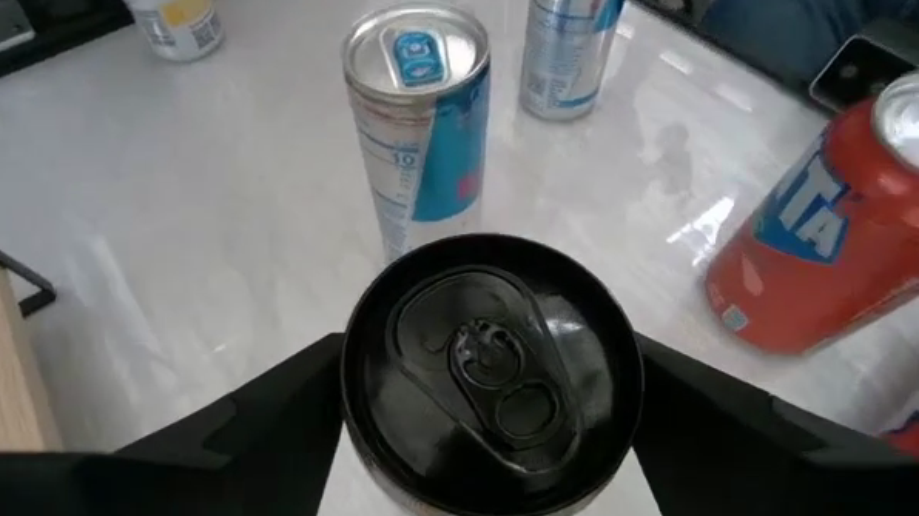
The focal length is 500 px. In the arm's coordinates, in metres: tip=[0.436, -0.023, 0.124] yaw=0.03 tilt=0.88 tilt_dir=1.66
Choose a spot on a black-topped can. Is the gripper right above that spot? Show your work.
Black-topped can: at (488, 370)
Going straight down, the gripper lands at: (476, 353)
Error right in the image ≈ 0.002 m
Error up in the image ≈ -0.009 m
Image right, in the arm's axes = (cos(yaw), sin(yaw)) = (cos(0.03), sin(0.03)) = (1.000, 0.030)
Image up, in the arm's axes = (-sin(yaw), cos(yaw)) = (-0.030, 1.000)
Move = error right × image right + error up × image up = 0.002 × (1.000, 0.030) + (-0.009) × (-0.030, 1.000) = (0.002, -0.009) m
Goal = tip + move = (0.436, -0.023) + (0.002, -0.009) = (0.438, -0.032) m
Length of the move = √(0.002² + (-0.009)²) = 0.009 m
Lined up (within 0.02 m)? 0.009 < 0.02, so yes
